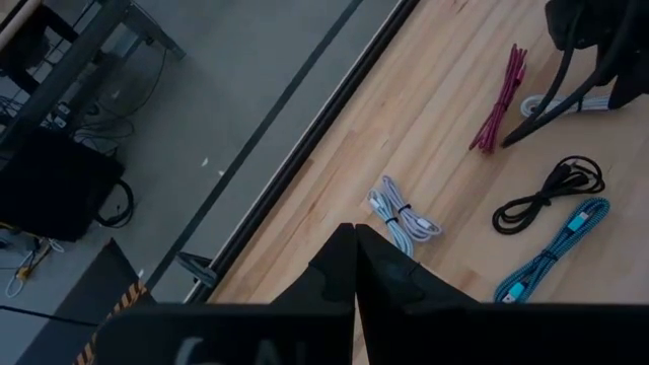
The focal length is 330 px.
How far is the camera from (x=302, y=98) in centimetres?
186.5

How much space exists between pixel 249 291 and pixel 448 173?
0.351 m

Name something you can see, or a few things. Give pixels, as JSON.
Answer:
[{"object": "silver-grey cable", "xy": [403, 215]}, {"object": "dark red cable", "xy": [501, 102]}]

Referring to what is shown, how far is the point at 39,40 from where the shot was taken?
1.972 m

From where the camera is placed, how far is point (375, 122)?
542 millimetres

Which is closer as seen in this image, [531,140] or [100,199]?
[531,140]

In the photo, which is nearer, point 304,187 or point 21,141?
point 304,187

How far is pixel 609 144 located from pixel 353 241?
453 mm

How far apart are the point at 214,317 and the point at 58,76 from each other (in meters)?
2.796

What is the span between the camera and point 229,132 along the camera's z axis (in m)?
2.013

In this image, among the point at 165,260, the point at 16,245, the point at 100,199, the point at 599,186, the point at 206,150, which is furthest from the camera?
the point at 16,245

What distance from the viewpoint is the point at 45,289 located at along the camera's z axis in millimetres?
2195

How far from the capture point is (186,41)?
2.656m

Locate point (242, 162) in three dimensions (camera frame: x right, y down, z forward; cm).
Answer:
(-47.6, -13.0, 186.4)

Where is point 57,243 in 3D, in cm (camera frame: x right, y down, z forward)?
(-194.4, 42.0, 234.1)

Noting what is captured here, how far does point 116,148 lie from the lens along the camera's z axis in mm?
2480

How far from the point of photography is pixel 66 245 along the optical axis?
7.494ft

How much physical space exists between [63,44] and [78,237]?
135.7 cm
